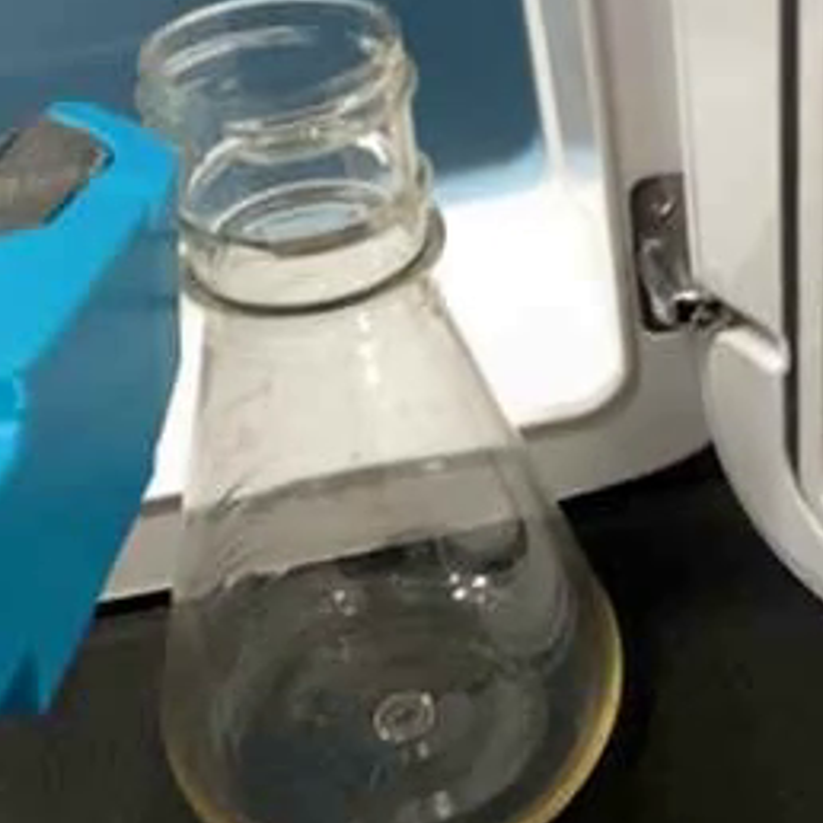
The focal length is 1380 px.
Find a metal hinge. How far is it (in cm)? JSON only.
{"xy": [671, 301], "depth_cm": 25.5}
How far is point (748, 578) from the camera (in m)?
0.286
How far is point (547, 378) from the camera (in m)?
0.294
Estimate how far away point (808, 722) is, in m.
0.260
